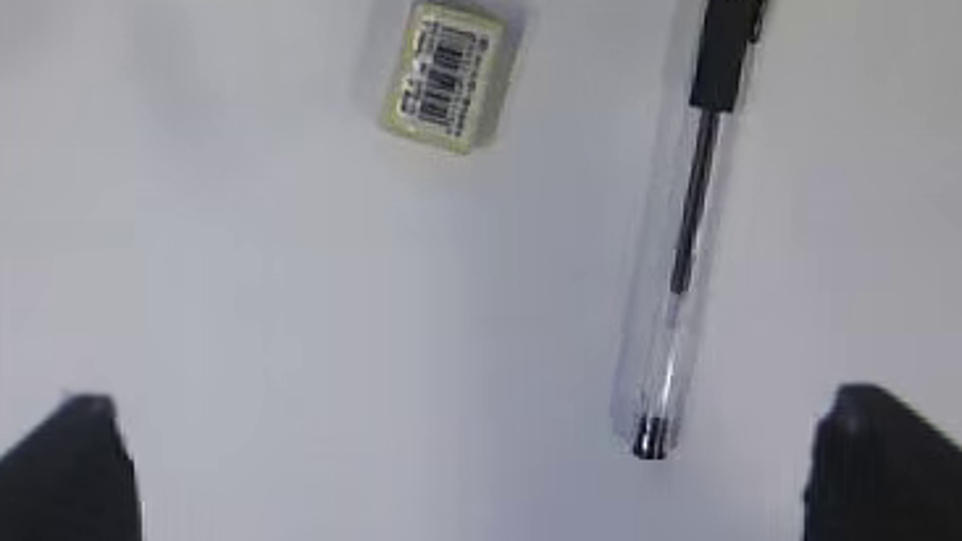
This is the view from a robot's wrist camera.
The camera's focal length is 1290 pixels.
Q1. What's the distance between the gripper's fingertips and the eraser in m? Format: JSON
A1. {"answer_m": 0.180}

